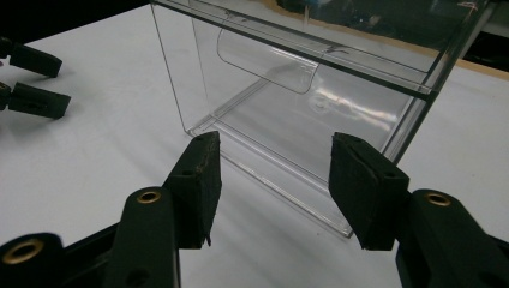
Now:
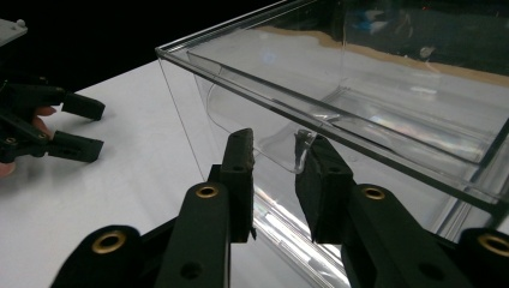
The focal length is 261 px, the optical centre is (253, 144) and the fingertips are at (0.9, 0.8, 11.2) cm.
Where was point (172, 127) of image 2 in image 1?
[142, 85]
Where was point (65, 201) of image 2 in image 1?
[36, 155]
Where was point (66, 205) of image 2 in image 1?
[39, 160]
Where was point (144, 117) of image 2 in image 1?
[109, 75]
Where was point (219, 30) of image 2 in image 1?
out of view
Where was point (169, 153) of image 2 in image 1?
[144, 108]
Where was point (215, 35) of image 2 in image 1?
out of view
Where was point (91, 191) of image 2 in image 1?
[65, 145]
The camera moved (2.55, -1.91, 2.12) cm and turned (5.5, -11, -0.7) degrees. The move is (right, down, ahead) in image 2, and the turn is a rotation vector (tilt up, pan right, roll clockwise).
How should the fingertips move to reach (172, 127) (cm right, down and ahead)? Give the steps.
Match in image 1: (142, 85)
Lens distortion: small
With the camera's turn undone = (142, 85) rotated by (-5.5, 11, 0.7) degrees = (199, 113)
Disparity in x = 199 - 172 = 27 px
Pixels from centre = 199 - 253 = -54 px
Depth = (focal length * move right - pixels from centre * move ahead) / disparity = (261 * 2.55 - (-54) * 2.12) / 27 = (665.55 - (-114.48)) / 27 = 780.03 / 27 = 28.9 cm
Right of the camera = (x - centre x) * depth / focal length = (172 - 253) * 28.9 / 261 = -9.0 cm
Down from the camera = (y - centre y) * depth / focal length = (127 - 144) * 28.9 / 261 = -1.9 cm
Offset = (right, down, depth) - fingertips = (-9.0, -1.9, 28.9) - (0.9, 0.8, 11.2) = (-9.9, -2.7, 17.7) cm
Is that point where the fingertips would close? no
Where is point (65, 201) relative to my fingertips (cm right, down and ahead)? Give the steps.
Match in image 1: (36, 155)
Lens distortion: small
With the camera's turn undone = (36, 155) rotated by (-5.5, 11, 0.7) degrees = (108, 175)
Disparity in x = 108 - 65 = 43 px
Pixels from centre = 108 - 253 = -145 px
Depth = (focal length * move right - pixels from centre * move ahead) / disparity = (261 * 2.55 - (-145) * 2.12) / 43 = (665.55 - (-307.4)) / 43 = 972.95 / 43 = 22.6 cm
Right of the camera = (x - centre x) * depth / focal length = (65 - 253) * 22.6 / 261 = -16.3 cm
Down from the camera = (y - centre y) * depth / focal length = (201 - 144) * 22.6 / 261 = 4.9 cm
Offset = (right, down, depth) - fingertips = (-16.3, 4.9, 22.6) - (0.9, 0.8, 11.2) = (-17.2, 4.1, 11.4) cm
Is that point where the fingertips would close? no
